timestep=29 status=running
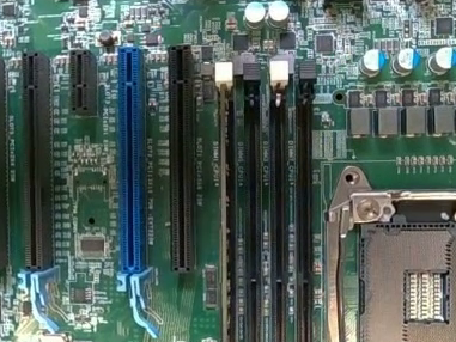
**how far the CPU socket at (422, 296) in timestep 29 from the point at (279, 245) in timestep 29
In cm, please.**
6.0 cm

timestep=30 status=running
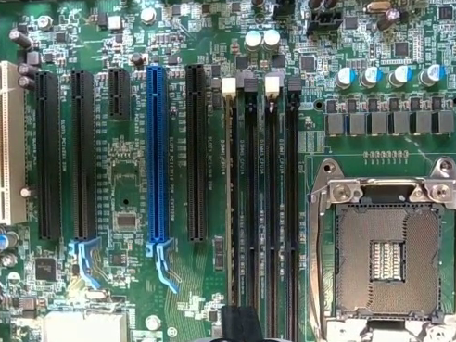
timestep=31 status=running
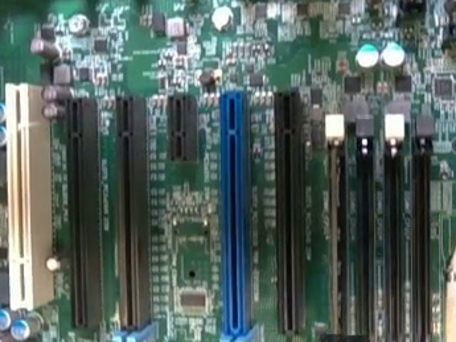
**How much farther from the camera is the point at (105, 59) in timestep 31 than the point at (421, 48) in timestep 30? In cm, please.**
2.8 cm

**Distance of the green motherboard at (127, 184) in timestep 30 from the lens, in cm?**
19.6 cm

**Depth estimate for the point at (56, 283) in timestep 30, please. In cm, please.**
19.7 cm

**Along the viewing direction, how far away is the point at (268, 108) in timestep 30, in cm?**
18.5 cm

